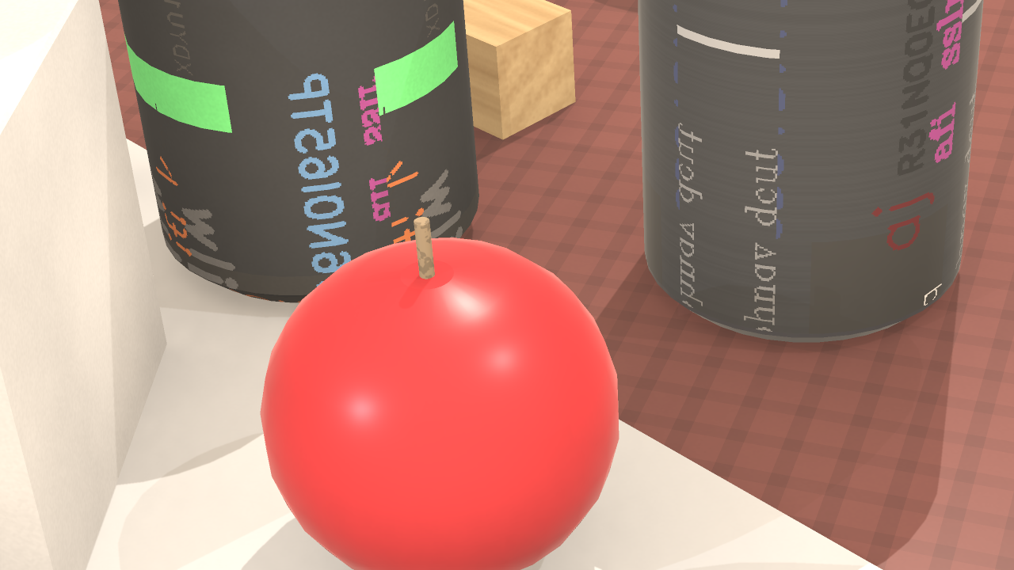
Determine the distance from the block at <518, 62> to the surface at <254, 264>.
9.4 cm.

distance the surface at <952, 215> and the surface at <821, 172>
3.7 cm.

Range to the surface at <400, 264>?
30.9 cm.

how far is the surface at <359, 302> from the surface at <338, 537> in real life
3.8 cm.

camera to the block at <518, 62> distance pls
44.9 cm.

